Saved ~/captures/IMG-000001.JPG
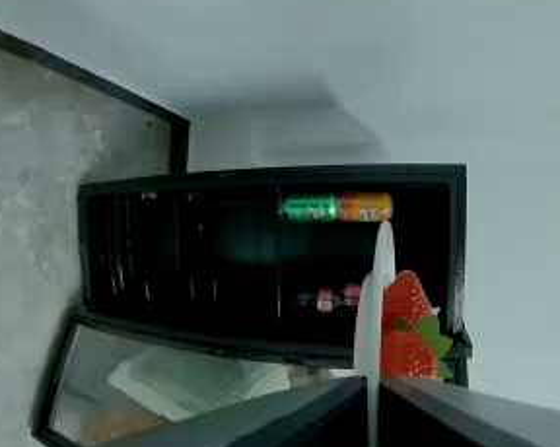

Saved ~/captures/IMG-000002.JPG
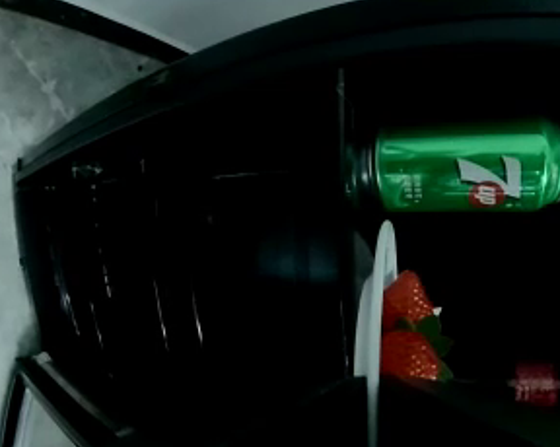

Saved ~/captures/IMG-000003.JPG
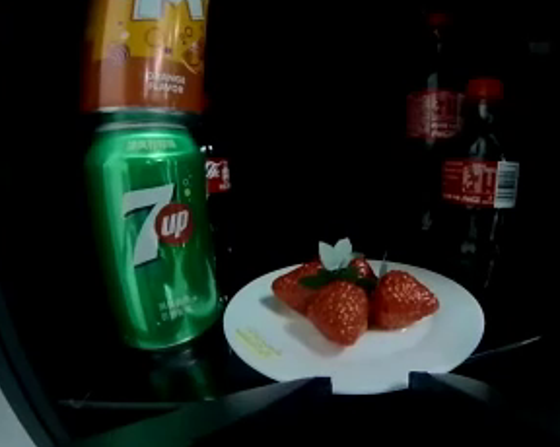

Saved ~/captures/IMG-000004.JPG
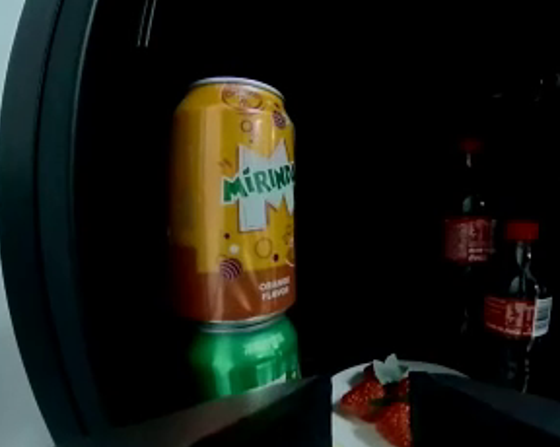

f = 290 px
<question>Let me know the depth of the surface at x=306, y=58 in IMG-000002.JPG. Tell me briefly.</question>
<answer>Its depth is about 137 millimeters.</answer>
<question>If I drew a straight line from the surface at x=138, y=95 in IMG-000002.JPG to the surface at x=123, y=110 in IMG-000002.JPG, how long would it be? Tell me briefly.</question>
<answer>Straight line: 25 millimeters.</answer>
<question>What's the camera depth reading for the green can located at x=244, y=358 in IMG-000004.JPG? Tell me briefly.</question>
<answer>The depth is 136 millimeters.</answer>
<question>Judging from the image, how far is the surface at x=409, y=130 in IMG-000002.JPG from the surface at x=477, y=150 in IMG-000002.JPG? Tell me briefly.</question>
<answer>Looks like 40 millimeters.</answer>
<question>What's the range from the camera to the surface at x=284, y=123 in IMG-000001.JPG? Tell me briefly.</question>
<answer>Looks like 1097 millimeters.</answer>
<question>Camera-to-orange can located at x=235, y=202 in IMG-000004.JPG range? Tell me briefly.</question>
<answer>I'd estimate 128 millimeters.</answer>
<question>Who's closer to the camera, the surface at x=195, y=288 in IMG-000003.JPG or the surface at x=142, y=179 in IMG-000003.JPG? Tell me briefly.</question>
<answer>The surface at x=142, y=179 in IMG-000003.JPG, it seems.</answer>
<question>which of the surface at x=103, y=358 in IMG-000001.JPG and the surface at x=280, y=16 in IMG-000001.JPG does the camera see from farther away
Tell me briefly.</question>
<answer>The more distant is the surface at x=103, y=358 in IMG-000001.JPG.</answer>
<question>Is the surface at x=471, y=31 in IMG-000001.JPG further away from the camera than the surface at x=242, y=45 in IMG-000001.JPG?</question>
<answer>no</answer>
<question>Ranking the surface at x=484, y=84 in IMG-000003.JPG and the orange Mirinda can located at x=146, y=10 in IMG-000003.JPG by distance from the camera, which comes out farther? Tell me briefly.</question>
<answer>The surface at x=484, y=84 in IMG-000003.JPG, it's more distant.</answer>
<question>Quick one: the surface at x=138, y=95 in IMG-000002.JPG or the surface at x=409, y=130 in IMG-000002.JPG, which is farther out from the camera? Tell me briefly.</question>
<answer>The surface at x=138, y=95 in IMG-000002.JPG is further.</answer>
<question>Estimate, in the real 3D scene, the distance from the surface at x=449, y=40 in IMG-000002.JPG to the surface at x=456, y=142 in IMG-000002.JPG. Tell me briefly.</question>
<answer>My estimate is 55 millimeters.</answer>
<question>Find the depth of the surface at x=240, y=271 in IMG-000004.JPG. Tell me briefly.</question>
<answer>I'd say 130 millimeters.</answer>
